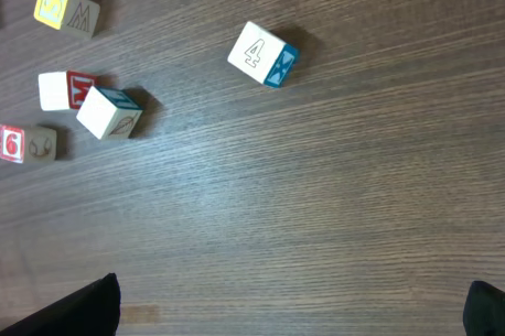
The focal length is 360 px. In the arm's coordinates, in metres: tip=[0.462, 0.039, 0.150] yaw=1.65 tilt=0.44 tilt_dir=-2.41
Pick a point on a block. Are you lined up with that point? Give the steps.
Block: at (262, 56)
Going straight down, the gripper lands at: (356, 198)
Gap right in the picture ≈ -0.059 m
Gap up in the picture ≈ 0.093 m
Picture right, in the arm's axes = (cos(yaw), sin(yaw)) = (cos(1.65), sin(1.65)) = (-0.079, 0.997)
Picture up, in the arm's axes = (-sin(yaw), cos(yaw)) = (-0.997, -0.079)
Move = gap right × picture right + gap up × picture up = -0.059 × (-0.079, 0.997) + 0.093 × (-0.997, -0.079) = (-0.088, -0.066) m
New position = tip + move = (0.462, 0.039) + (-0.088, -0.066) = (0.374, -0.027) m
Distance to move = √((-0.088)² + (-0.066)²) = 0.110 m
Lined up (within 0.02 m)? 0.110 ≥ 0.02, so no
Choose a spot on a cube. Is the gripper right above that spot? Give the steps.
Cube: at (66, 11)
Going straight down, the gripper lands at: (356, 198)
Gap right in the picture ≈ -0.223 m
Gap up in the picture ≈ 0.138 m
Picture right, in the arm's axes = (cos(yaw), sin(yaw)) = (cos(1.65), sin(1.65)) = (-0.079, 0.997)
Picture up, in the arm's axes = (-sin(yaw), cos(yaw)) = (-0.997, -0.079)
Move = gap right × picture right + gap up × picture up = -0.223 × (-0.079, 0.997) + 0.138 × (-0.997, -0.079) = (-0.120, -0.233) m
New position = tip + move = (0.462, 0.039) + (-0.120, -0.233) = (0.342, -0.194) m
Distance to move = √((-0.120)² + (-0.233)²) = 0.262 m
Lined up (within 0.02 m)? 0.262 ≥ 0.02, so no
